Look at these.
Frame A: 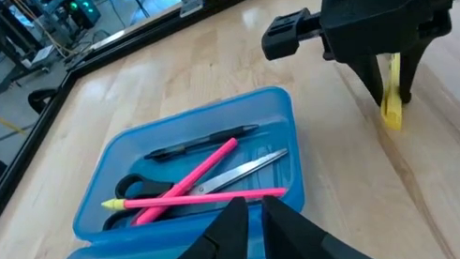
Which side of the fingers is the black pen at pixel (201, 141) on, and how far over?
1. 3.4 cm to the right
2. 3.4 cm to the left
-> 2
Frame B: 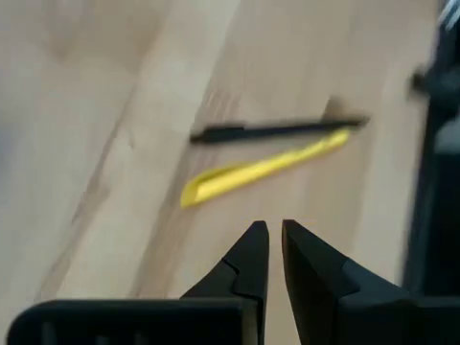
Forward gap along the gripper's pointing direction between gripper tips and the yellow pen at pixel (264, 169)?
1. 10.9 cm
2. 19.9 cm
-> 1
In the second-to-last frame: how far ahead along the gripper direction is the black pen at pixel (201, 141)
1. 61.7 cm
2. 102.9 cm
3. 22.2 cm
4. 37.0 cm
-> 3
